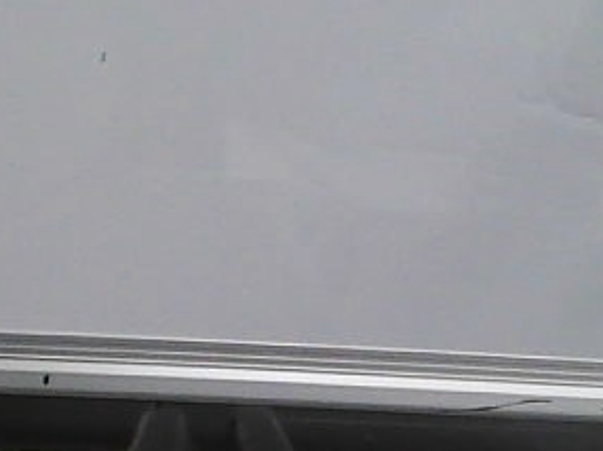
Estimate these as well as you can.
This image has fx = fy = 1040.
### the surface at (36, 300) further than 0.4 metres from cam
no

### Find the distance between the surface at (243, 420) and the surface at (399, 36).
0.175 metres

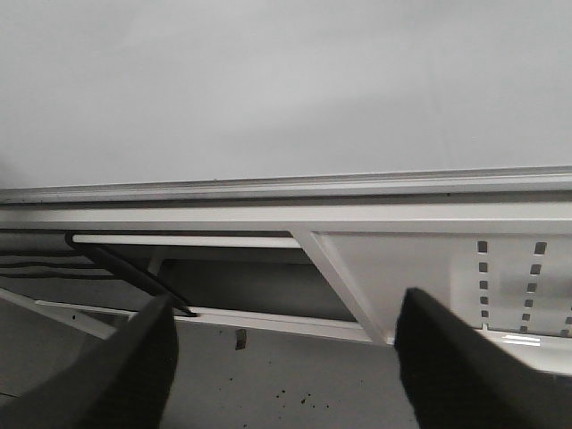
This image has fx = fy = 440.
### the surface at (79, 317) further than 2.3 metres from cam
no

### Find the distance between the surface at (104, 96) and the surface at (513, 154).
0.244 metres

